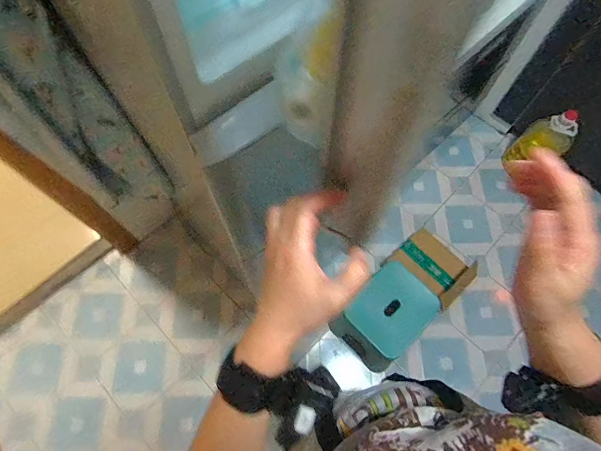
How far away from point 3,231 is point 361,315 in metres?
1.817

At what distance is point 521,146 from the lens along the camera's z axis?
4.811 ft

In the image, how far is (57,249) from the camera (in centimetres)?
202.8

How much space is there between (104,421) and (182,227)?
2.244 feet

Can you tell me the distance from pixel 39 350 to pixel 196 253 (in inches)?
24.12

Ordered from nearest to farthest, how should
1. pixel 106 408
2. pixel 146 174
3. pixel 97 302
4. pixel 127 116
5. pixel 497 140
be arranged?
pixel 127 116
pixel 146 174
pixel 106 408
pixel 97 302
pixel 497 140

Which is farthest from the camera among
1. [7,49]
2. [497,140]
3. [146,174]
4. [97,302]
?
[497,140]

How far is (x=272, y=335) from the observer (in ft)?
1.010

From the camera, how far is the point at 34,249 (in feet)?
6.410

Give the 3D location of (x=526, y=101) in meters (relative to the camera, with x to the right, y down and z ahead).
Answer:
(0.883, -0.485, 1.469)

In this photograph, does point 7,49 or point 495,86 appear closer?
point 7,49

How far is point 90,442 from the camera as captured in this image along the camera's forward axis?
1.179m

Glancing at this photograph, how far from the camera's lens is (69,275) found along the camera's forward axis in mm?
1421

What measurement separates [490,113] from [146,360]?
1.672 metres

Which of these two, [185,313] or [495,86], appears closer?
[185,313]

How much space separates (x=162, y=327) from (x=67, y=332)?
1.139ft

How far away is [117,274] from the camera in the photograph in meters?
1.433

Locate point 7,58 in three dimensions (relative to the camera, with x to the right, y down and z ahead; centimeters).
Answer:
(-51.0, -29.1, 65.5)

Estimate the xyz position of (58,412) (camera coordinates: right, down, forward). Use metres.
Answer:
(-0.780, 0.602, 1.214)

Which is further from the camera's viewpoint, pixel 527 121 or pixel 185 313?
pixel 527 121

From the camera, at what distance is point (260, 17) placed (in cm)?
60.2

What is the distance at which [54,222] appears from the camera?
2.024 m

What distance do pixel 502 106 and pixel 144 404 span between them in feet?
5.755
